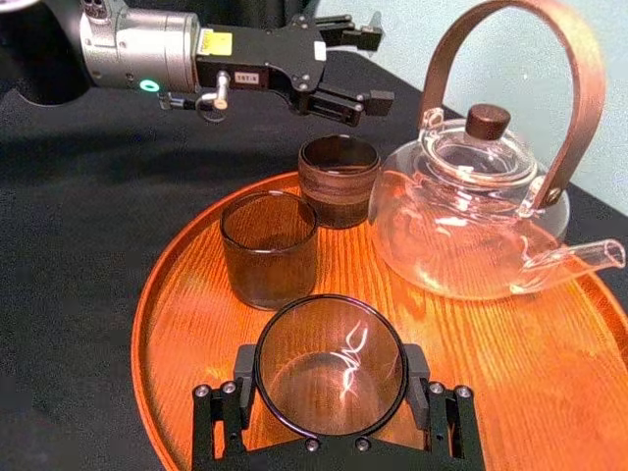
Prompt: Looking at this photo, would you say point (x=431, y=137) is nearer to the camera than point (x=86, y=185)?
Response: Yes.

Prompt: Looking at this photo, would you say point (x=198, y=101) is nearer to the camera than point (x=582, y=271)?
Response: No.

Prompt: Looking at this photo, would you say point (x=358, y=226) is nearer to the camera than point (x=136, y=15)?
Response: No.

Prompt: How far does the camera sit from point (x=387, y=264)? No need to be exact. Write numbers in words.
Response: Thirty-one centimetres.

